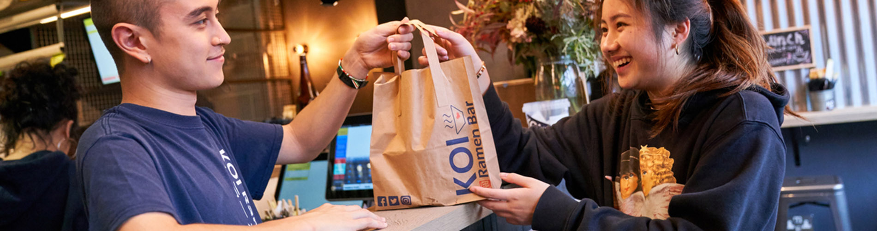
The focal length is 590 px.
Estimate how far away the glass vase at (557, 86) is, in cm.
175.1
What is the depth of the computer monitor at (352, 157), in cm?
175.8
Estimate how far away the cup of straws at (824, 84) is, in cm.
309.8
